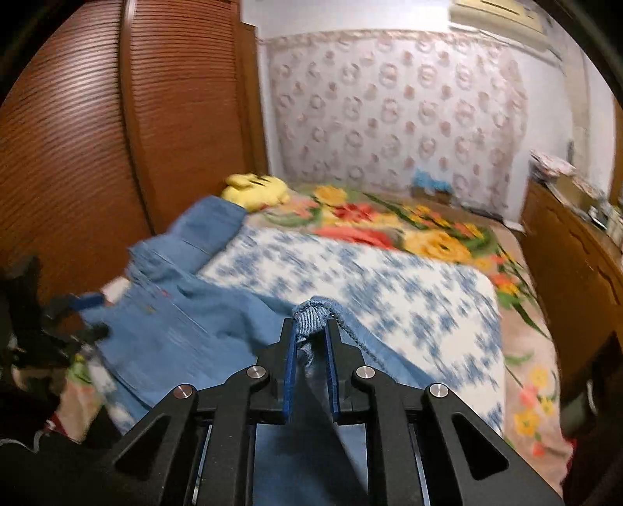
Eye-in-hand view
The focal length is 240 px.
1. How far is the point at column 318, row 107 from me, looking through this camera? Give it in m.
I'd estimate 1.76 meters.
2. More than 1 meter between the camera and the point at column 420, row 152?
Yes
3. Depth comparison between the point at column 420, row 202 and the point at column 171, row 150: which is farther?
The point at column 420, row 202 is further away.
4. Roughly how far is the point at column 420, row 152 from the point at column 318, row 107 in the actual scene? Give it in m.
I get 0.94 meters.
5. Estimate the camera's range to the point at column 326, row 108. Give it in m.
Somewhere near 1.74 meters.
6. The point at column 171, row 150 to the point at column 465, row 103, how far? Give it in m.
I get 1.97 meters.
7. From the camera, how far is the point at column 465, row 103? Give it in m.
Somewhere near 1.23 meters.
